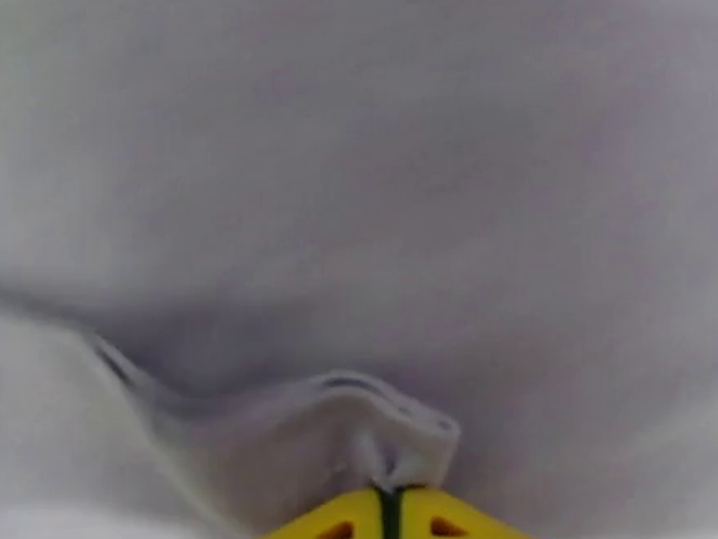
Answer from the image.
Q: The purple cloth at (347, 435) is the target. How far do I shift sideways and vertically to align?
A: Translate 5 mm left and 13 mm up.
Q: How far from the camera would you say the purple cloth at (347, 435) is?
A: About 92 mm.
